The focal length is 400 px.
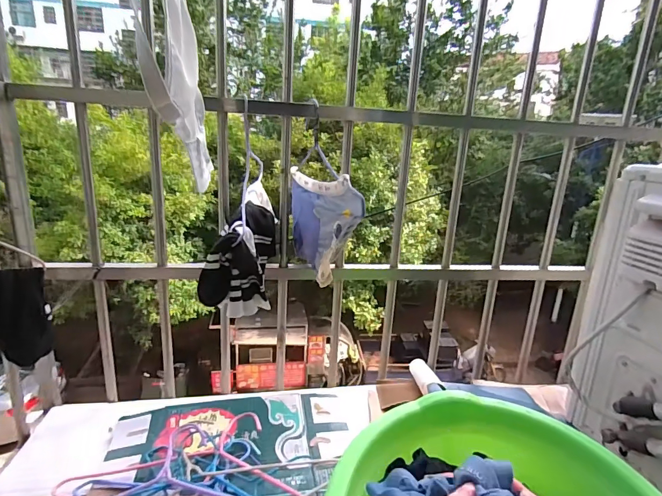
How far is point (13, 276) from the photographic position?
551 millimetres

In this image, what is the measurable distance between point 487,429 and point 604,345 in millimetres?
320

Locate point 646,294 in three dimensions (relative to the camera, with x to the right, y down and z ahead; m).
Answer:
(0.512, 0.075, 0.648)

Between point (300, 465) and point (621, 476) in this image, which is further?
point (300, 465)

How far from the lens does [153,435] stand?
72.7cm

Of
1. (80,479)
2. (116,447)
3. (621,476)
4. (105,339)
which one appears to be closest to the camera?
(621,476)

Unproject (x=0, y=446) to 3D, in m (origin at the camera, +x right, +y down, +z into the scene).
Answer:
(-0.546, 0.329, 0.661)

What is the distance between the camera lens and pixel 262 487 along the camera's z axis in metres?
0.59

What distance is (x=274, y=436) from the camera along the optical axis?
72.2 cm

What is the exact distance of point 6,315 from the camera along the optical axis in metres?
0.55

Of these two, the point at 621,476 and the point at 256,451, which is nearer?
the point at 621,476

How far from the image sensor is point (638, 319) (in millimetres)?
663

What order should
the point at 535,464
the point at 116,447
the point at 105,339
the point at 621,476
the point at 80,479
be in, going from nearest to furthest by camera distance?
1. the point at 621,476
2. the point at 535,464
3. the point at 80,479
4. the point at 116,447
5. the point at 105,339

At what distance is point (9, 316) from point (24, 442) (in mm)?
324

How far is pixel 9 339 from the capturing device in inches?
21.47

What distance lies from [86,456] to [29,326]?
46.4 cm

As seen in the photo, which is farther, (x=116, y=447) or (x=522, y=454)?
(x=116, y=447)

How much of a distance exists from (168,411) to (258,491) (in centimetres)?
26.3

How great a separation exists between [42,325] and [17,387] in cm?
22.4

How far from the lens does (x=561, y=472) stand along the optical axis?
0.54m

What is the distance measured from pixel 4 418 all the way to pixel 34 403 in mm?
73

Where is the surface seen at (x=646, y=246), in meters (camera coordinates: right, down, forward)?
(0.492, -0.002, 0.624)

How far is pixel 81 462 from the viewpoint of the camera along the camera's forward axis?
847 mm
